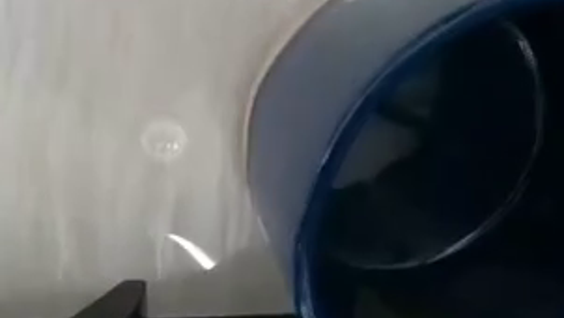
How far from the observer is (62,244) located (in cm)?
21.3

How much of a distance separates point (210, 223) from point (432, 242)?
79 millimetres

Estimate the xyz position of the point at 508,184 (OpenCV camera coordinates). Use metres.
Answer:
(0.076, 0.009, 0.219)

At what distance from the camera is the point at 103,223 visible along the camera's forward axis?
215 mm

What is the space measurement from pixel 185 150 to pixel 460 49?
9.8 centimetres

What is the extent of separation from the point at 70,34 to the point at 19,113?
0.104 ft

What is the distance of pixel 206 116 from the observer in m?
0.214

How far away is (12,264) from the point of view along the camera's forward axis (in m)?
0.210

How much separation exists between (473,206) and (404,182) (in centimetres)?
2.5

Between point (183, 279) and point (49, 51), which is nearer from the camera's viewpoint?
point (49, 51)

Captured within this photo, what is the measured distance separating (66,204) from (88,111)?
3.5 centimetres

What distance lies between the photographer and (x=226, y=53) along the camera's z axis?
209 millimetres

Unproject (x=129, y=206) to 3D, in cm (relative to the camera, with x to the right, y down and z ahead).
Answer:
(-5.6, 1.7, 21.6)

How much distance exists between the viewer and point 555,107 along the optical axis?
20.8 cm

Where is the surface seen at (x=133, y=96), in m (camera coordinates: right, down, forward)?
(-0.051, -0.021, 0.205)

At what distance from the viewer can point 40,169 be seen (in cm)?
20.3

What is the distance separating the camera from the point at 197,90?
0.689 ft

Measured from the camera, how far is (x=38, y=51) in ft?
0.630

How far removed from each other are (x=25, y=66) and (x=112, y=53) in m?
0.029
